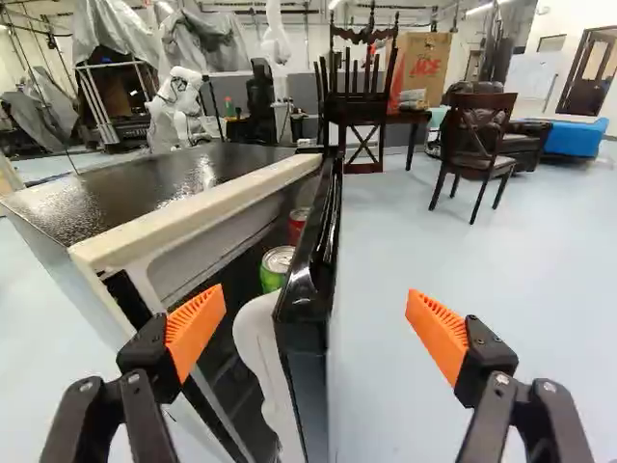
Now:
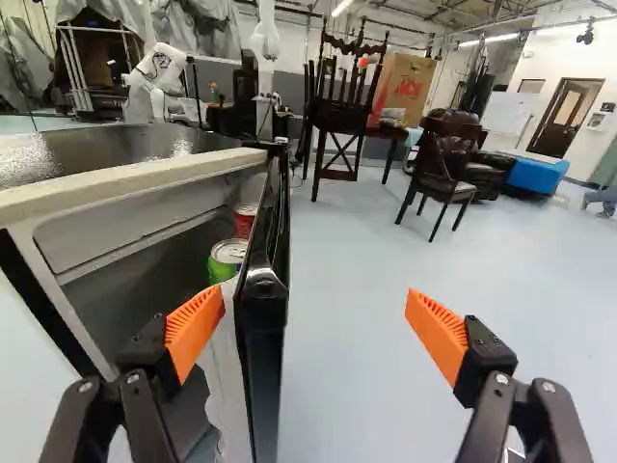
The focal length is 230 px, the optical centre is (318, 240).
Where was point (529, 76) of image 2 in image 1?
[548, 33]
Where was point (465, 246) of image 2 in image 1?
[510, 224]
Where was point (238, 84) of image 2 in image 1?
[252, 94]
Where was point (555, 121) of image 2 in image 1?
[583, 76]
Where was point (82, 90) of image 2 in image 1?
[106, 124]
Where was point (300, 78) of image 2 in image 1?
[311, 77]
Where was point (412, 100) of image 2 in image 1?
[431, 79]
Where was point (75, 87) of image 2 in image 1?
[100, 122]
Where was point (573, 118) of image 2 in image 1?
[602, 70]
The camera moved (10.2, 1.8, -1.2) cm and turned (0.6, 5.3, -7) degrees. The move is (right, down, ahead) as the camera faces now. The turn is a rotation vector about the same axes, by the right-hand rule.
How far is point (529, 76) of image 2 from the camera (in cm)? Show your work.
Same point in image 1: (548, 33)
Lens distortion: too large to triangulate
Depth by eye ≈ 582.3 cm
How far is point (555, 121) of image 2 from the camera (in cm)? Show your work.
Same point in image 1: (583, 76)
Lens distortion: too large to triangulate
Depth by eye ≈ 555.3 cm
